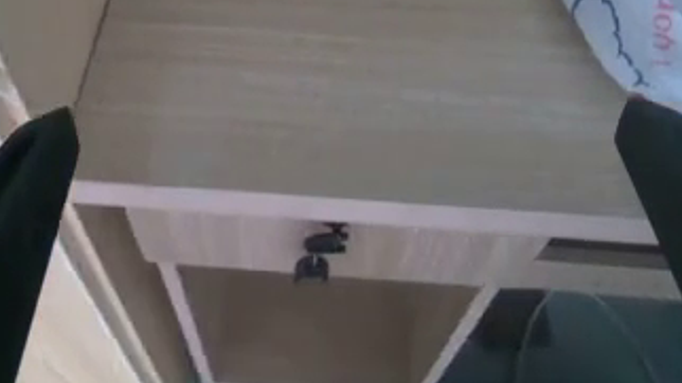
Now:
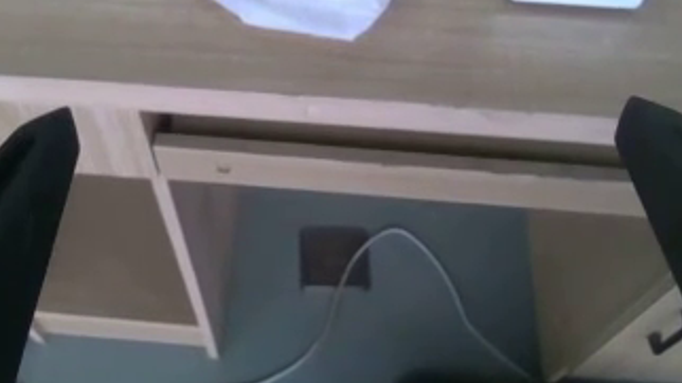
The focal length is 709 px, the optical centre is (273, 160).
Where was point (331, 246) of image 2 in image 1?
[507, 303]
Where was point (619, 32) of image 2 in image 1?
out of view
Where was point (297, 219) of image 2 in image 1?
hidden
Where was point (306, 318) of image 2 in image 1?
[493, 382]
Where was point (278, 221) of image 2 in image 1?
hidden
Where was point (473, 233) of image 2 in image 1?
hidden
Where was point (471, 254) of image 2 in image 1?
[653, 311]
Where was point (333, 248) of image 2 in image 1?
[509, 305]
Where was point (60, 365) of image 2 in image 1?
out of view
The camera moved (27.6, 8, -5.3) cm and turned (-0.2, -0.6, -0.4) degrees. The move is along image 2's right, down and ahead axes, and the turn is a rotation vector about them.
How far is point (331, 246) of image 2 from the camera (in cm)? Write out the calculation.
In image 1: (507, 303)
Lens distortion: small
Corrected for the turn = (507, 303) rotated by (0.2, 0.6, 0.4) degrees = (514, 303)
Disparity in x = 514 − 331 = 183 px
Pixels from centre = 514 − 273 = 241 px
Depth = (focal length × move right − pixels from centre × move ahead) / disparity = (709 × 27.6 − 241 × (-5.3)) / 183 = (19568.4 − (-1277.3)) / 183 = 20845.7 / 183 = 113.9 cm
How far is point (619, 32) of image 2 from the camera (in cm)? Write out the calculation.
In image 1: out of view, so can't triangulate
Estimated depth ≈ 47.3 cm
